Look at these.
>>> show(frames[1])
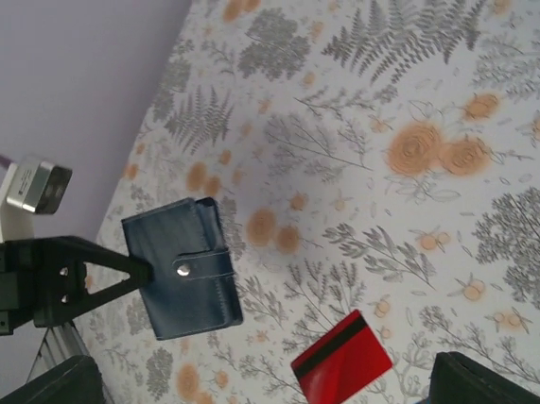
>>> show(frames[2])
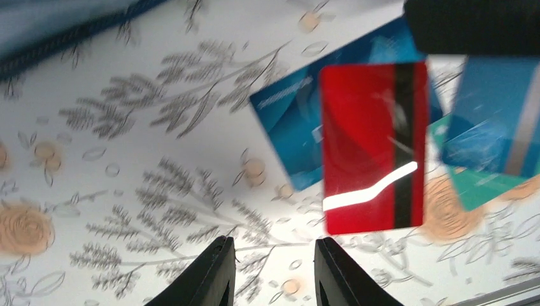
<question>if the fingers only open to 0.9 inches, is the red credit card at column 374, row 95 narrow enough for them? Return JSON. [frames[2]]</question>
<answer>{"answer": false}</answer>
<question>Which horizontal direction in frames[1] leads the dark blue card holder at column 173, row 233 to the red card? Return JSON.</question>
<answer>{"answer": "right"}</answer>
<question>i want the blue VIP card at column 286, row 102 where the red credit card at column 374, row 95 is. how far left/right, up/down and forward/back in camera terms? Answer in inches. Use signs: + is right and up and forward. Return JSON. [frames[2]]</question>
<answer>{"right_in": 1.7, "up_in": 0.2, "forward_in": 0.1}</answer>
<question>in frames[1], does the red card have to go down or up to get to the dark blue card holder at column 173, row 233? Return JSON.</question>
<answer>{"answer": "up"}</answer>
